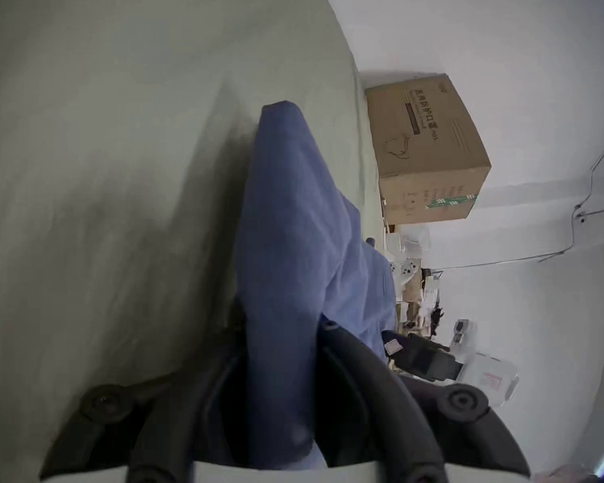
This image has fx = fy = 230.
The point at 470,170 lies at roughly seventy-two centimetres from the camera.
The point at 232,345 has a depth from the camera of eight centimetres.
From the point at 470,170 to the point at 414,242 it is seventy-eight centimetres.
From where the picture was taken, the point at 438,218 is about one hundred fifteen centimetres away.
